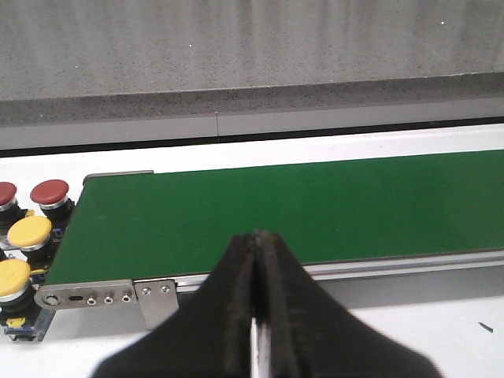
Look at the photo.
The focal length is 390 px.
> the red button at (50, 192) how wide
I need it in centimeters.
Around 3.7 cm across.
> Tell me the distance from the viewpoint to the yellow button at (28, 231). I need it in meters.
Depth: 0.367 m.
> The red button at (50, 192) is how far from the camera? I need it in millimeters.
Looks like 413 mm.
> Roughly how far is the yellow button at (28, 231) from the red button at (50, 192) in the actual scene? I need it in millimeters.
Close to 58 mm.
